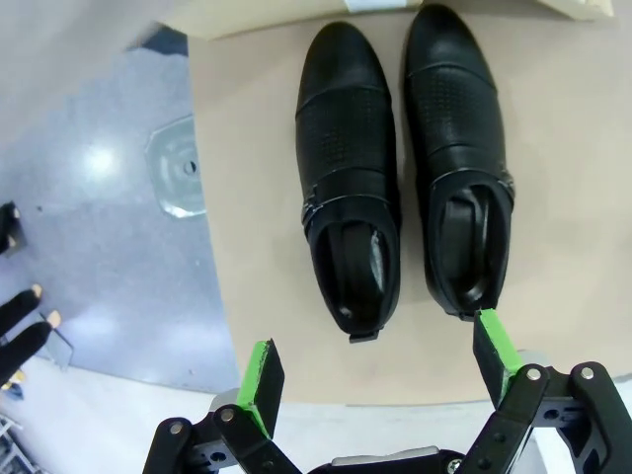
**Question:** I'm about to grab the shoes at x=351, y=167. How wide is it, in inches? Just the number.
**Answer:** 3.1

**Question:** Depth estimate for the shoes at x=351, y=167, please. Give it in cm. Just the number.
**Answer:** 26.2

